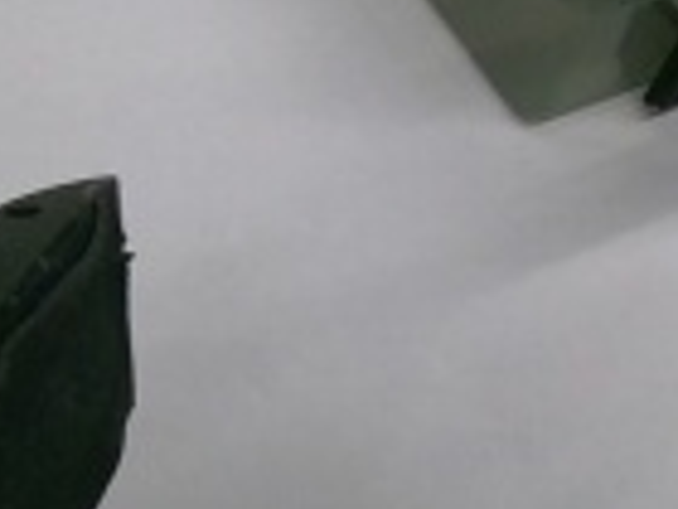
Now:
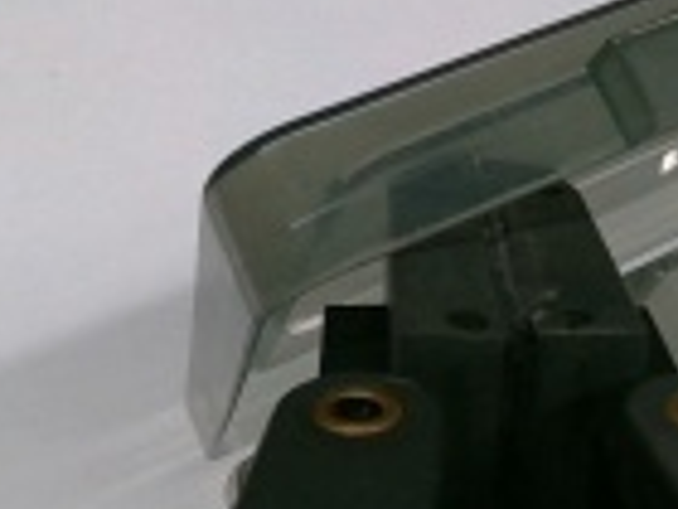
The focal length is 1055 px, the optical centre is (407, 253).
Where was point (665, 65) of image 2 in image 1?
moved
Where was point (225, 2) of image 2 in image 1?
out of view
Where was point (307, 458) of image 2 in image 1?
on the gripper
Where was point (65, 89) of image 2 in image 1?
out of view
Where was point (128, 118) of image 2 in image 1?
out of view
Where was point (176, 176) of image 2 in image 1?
out of view
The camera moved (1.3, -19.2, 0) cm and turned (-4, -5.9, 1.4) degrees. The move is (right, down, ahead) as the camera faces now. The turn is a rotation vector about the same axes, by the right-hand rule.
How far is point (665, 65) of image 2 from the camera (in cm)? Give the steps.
Match in image 1: it moved, so can't triangulate
Depth ~ 10.6 cm
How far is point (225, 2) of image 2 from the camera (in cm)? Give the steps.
Match in image 1: out of view, so can't triangulate
Depth ~ 30.4 cm
